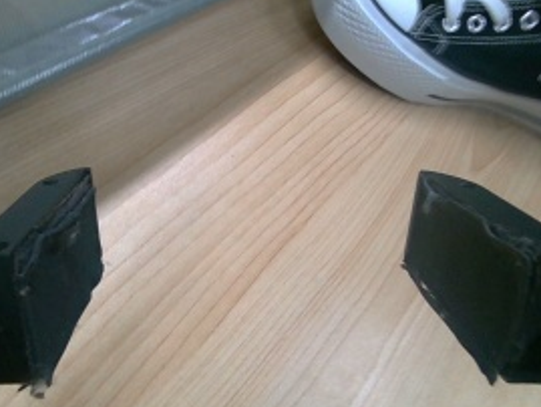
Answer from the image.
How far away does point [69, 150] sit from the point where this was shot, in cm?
18.1 cm
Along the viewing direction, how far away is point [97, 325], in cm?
15.9 cm
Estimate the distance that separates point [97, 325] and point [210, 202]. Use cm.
7.3 cm
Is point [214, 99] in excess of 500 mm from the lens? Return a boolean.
false
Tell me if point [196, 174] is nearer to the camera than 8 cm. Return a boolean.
false
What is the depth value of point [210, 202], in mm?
201 mm
